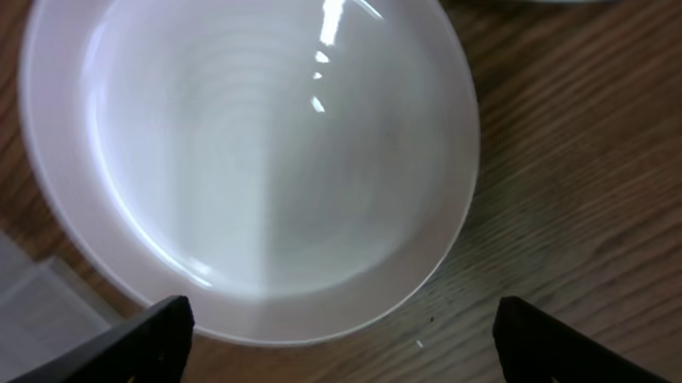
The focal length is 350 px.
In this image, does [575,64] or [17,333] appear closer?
[575,64]

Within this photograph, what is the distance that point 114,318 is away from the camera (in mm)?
202

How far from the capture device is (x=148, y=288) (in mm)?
191

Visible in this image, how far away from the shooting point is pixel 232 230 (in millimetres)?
173

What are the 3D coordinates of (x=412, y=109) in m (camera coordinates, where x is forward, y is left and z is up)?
(0.144, -0.031, 0.034)

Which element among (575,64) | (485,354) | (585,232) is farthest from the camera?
(485,354)

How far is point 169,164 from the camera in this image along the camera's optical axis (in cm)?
16.5

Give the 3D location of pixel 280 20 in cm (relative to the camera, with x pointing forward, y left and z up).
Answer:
(13.8, 2.3, 6.8)

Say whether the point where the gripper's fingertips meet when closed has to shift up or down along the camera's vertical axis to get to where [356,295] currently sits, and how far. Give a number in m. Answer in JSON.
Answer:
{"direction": "down", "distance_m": 0.019}

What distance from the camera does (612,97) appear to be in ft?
0.439

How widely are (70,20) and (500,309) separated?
0.651 ft

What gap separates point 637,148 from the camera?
139 millimetres

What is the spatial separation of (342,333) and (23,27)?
0.673ft

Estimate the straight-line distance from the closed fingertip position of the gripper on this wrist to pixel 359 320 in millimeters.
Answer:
93

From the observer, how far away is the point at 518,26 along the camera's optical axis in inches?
5.08

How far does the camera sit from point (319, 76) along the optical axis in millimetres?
143

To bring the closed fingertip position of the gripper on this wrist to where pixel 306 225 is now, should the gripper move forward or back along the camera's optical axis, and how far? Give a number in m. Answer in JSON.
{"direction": "forward", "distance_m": 0.073}

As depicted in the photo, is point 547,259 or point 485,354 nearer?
point 547,259

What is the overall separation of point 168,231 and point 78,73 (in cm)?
8.3

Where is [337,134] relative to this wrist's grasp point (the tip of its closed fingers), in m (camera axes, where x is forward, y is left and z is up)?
(0.056, 0.000, 0.059)

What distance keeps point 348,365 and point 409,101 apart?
14.8 centimetres

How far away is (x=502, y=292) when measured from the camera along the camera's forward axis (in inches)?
6.62

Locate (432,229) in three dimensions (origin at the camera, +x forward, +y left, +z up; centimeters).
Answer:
(16.1, -4.4, -1.8)

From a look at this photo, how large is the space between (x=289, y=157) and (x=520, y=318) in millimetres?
110

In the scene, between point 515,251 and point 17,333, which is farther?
point 17,333

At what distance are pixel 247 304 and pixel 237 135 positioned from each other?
0.092 metres

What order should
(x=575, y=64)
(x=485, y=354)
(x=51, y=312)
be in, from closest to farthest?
1. (x=575, y=64)
2. (x=485, y=354)
3. (x=51, y=312)
